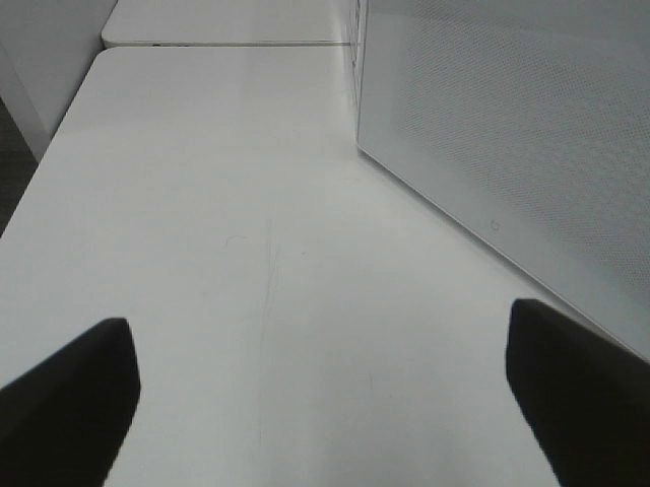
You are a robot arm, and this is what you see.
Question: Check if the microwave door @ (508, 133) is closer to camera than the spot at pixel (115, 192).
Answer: Yes.

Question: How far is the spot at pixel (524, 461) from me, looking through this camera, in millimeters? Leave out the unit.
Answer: 347

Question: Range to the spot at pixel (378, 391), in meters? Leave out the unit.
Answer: 0.380

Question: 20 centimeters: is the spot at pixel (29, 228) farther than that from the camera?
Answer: Yes.

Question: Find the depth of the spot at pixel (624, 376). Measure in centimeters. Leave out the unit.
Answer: 8.3

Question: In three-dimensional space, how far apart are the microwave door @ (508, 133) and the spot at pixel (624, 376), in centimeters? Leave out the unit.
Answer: 32.8

